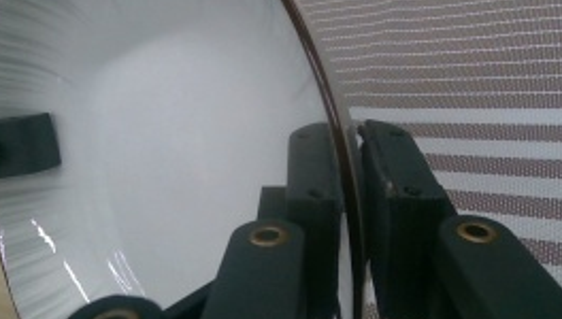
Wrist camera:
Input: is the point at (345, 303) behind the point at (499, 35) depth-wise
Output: No
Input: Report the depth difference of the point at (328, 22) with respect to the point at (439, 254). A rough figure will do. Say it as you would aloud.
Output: Thirty-three centimetres
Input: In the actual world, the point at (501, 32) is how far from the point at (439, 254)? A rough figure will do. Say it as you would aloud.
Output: Twenty-eight centimetres
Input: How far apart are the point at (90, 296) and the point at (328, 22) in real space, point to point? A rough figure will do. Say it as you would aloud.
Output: Twenty-nine centimetres
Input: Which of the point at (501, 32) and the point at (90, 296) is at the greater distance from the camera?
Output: The point at (501, 32)
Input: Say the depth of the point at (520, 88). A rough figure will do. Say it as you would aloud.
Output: Twenty-seven centimetres
